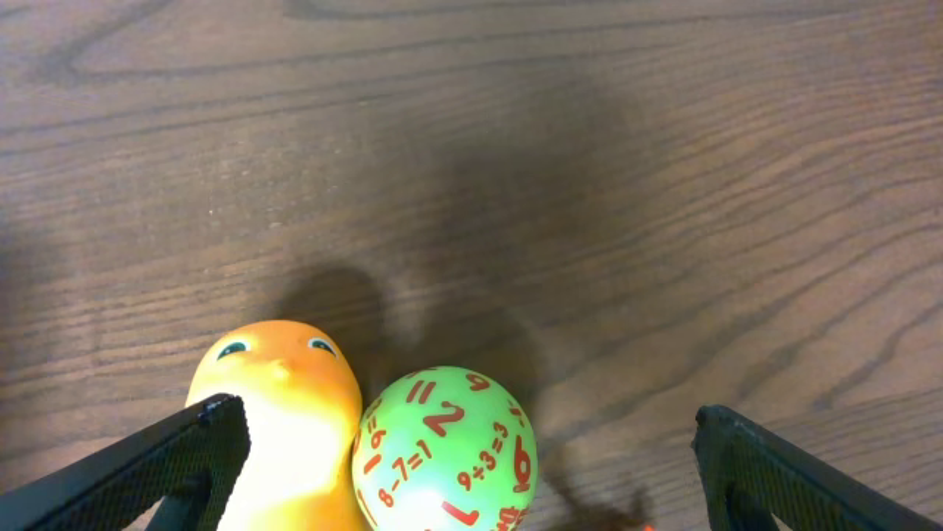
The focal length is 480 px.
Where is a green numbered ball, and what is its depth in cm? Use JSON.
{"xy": [444, 443], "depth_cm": 14.7}
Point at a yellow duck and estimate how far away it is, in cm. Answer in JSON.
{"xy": [276, 363], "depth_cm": 15.6}
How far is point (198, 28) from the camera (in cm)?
26.0
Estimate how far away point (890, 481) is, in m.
0.202
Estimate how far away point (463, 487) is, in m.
0.143
